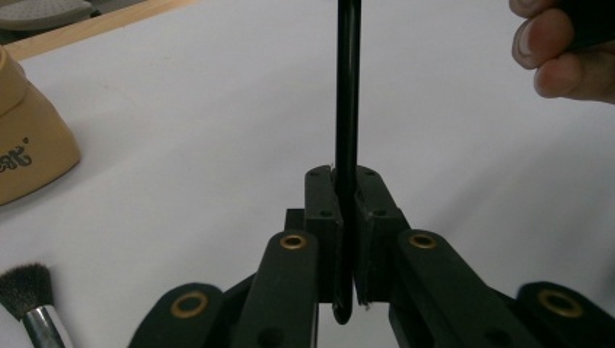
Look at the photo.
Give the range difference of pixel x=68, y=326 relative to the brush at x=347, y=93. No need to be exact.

8 cm

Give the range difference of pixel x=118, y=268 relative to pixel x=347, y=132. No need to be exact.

10 cm

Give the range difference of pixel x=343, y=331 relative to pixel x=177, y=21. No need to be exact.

-20 cm

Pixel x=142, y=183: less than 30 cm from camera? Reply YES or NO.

YES

